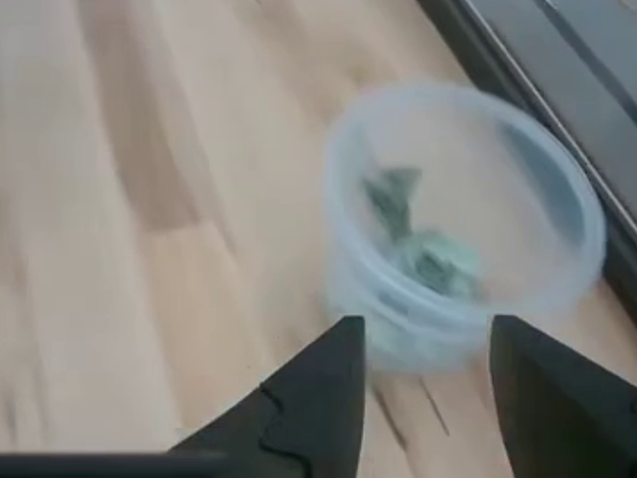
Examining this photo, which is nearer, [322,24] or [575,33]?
[322,24]

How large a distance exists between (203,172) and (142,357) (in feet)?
0.322

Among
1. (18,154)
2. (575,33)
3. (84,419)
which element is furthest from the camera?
(575,33)

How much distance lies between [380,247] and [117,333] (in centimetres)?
11.4

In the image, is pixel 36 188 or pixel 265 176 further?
pixel 265 176

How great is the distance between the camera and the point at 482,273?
0.819 feet

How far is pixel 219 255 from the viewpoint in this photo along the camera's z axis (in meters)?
0.270

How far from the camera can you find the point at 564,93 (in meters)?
1.813

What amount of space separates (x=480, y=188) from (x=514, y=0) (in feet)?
6.897

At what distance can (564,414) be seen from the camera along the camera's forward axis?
7.0 centimetres

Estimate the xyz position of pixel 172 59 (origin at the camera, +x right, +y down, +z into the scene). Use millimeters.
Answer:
(-81, -100, 334)

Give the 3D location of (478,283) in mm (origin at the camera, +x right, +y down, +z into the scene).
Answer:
(70, 20, 248)

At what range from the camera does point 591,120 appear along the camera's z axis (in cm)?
176.2

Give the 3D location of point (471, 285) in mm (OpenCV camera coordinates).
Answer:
(67, 20, 246)

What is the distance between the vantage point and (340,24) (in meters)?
0.381

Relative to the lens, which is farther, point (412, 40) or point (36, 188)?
point (412, 40)

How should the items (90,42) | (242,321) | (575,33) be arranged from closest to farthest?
(242,321)
(90,42)
(575,33)

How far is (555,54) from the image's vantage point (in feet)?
6.316

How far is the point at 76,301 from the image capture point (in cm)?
24.6

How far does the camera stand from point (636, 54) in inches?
79.34

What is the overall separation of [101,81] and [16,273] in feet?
0.384

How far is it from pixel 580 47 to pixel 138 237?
2.106 meters

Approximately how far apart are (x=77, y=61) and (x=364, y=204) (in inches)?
7.13
